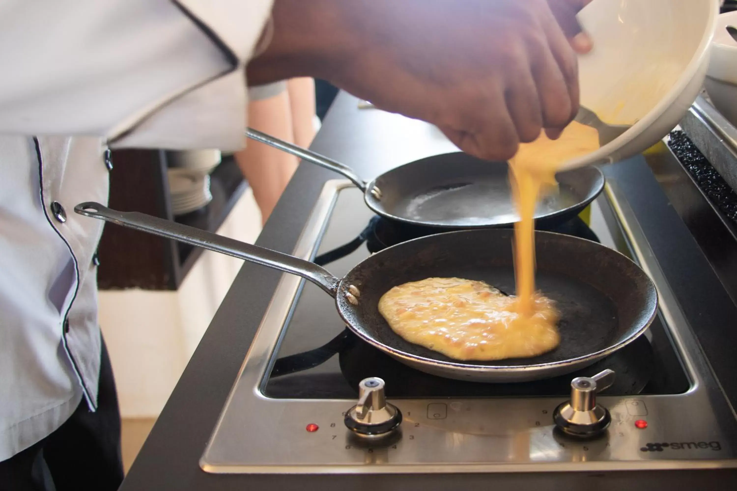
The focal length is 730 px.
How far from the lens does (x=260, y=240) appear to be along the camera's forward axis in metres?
1.01

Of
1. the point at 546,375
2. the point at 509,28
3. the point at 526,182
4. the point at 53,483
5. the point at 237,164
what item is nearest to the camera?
the point at 509,28

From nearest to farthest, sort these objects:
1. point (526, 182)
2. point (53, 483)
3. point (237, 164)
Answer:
point (526, 182) < point (53, 483) < point (237, 164)

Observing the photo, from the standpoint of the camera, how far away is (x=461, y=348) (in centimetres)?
74

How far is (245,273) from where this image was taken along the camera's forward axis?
92 cm

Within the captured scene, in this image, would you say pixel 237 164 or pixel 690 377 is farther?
pixel 237 164

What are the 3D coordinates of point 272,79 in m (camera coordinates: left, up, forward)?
(0.07, 0.12, 0.54)

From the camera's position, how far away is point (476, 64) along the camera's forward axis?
1.70 ft

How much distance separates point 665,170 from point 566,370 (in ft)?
1.62

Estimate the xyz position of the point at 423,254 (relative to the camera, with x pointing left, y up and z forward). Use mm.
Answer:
(-68, -11, 915)

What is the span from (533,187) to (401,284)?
0.19m

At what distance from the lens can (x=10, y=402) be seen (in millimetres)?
853

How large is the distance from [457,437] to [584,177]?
1.96 feet

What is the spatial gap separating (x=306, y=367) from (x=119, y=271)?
1293 millimetres

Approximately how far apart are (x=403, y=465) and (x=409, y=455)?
13mm

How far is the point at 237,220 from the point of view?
243cm

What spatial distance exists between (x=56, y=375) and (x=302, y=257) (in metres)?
0.34

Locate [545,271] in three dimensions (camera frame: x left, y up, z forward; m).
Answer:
(-0.22, -0.03, 0.89)

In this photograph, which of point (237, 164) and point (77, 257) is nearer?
point (77, 257)

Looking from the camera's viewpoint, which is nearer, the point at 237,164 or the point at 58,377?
the point at 58,377

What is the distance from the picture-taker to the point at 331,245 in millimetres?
1016

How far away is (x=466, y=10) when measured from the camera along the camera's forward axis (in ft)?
1.70

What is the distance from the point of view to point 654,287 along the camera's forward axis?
28.7 inches
